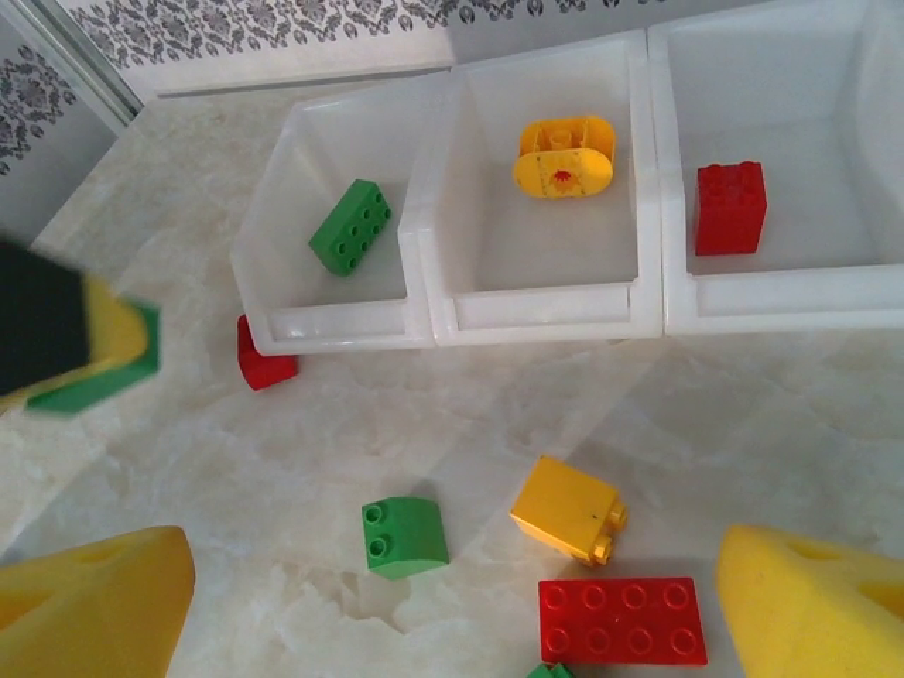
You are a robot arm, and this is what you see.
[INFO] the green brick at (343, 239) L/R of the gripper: left
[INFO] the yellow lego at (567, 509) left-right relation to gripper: right
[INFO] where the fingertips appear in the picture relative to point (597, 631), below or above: above
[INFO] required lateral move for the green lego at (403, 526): left
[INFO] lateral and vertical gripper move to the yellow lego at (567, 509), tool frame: right: 5.0 cm / down: 9.7 cm
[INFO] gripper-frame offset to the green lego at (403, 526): left: 2.3 cm / down: 12.1 cm / forward: 13.3 cm
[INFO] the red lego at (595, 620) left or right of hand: right
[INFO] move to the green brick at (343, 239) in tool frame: left: 7.4 cm / down: 2.9 cm / forward: 30.9 cm
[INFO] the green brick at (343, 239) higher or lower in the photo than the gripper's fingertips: higher
